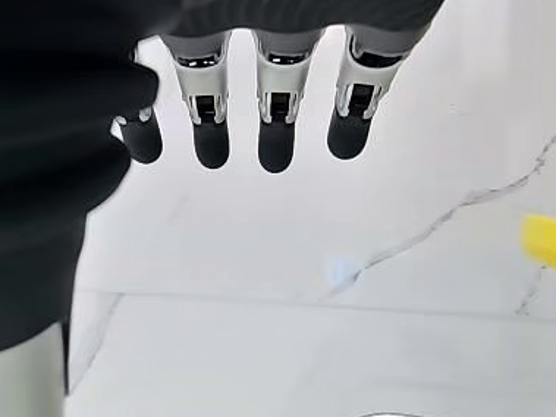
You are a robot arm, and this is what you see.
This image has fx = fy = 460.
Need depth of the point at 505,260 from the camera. approximately 623 mm
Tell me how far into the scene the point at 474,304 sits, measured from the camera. approximately 634 mm
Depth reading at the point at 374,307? approximately 665 mm
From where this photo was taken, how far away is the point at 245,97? approximately 704 mm
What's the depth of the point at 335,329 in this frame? approximately 679 mm
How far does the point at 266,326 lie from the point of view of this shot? approximately 701 mm
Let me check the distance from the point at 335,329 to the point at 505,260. approximately 243 mm
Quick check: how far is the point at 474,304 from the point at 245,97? approximately 434 mm
